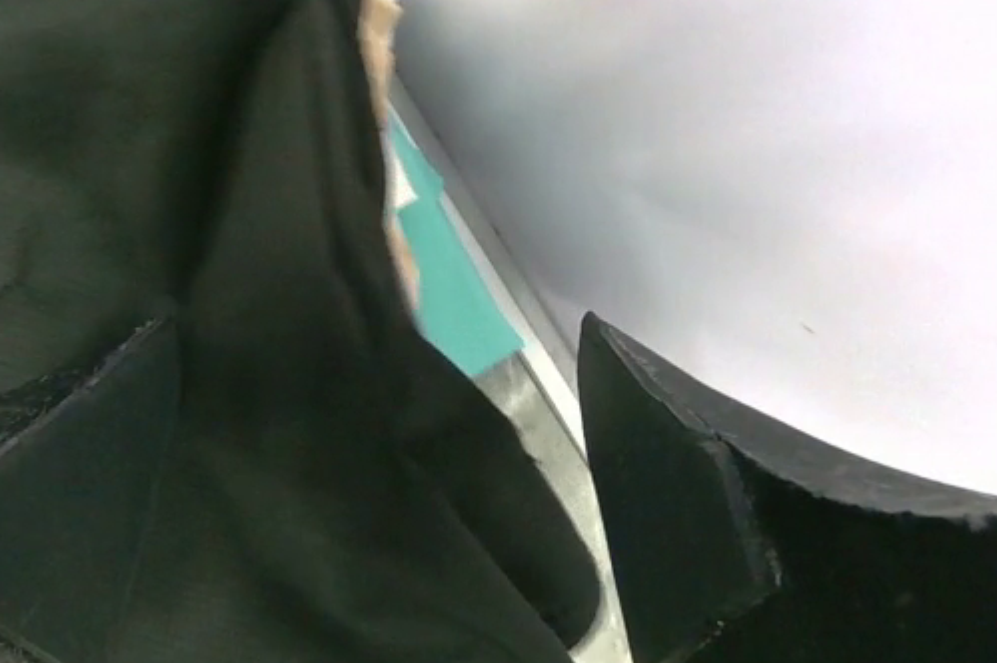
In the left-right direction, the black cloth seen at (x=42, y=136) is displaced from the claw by 0.056 metres to the left.
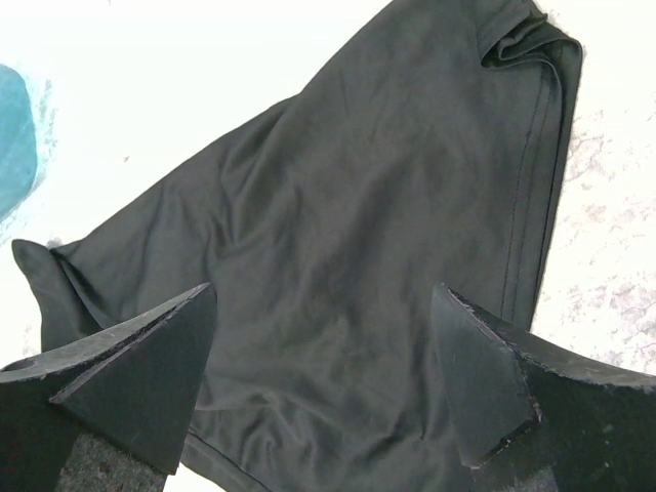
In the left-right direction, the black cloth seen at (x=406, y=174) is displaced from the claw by 0.053 metres to the right.
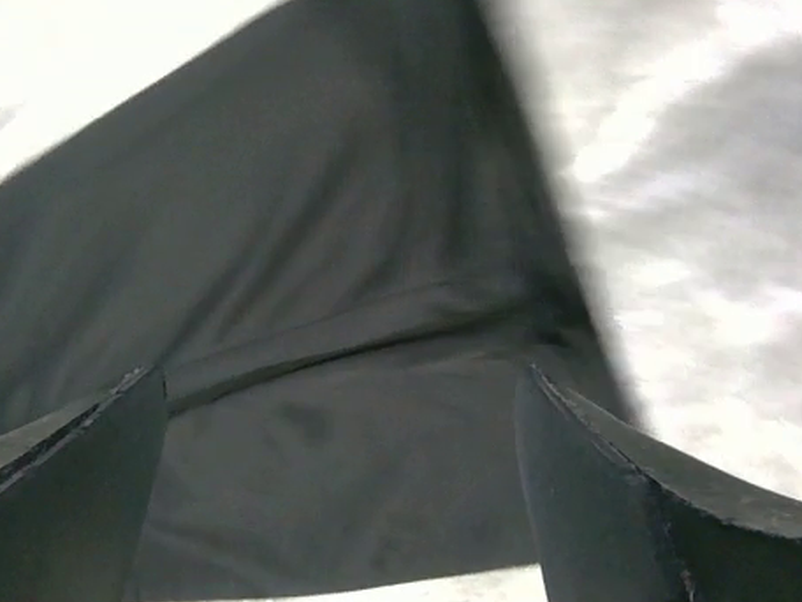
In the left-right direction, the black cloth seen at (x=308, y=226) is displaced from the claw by 0.015 metres to the left.
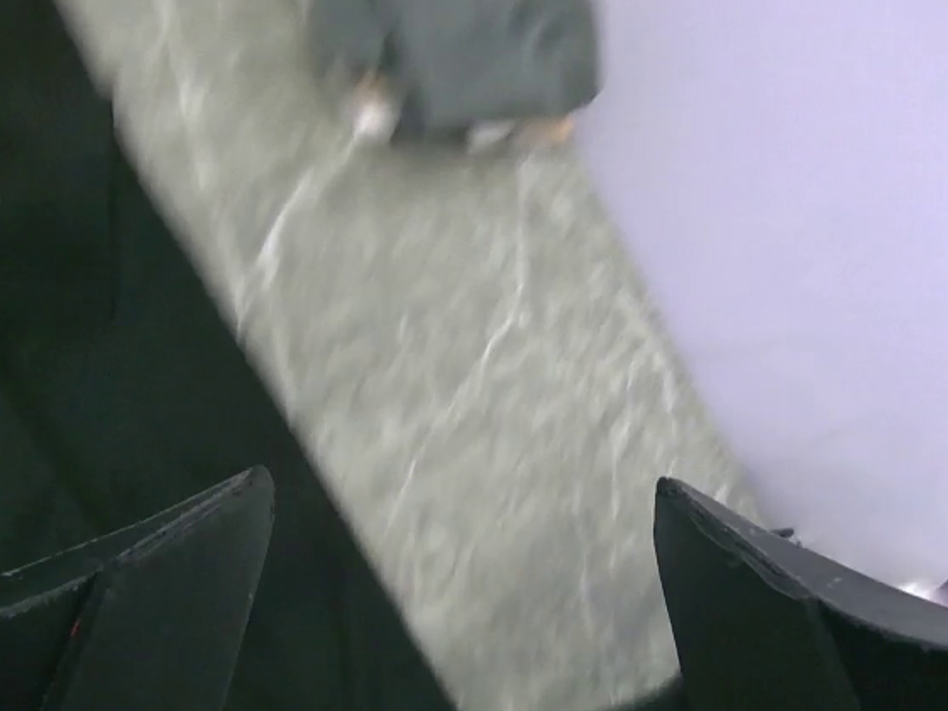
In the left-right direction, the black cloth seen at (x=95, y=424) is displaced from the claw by 0.202 metres to the left.
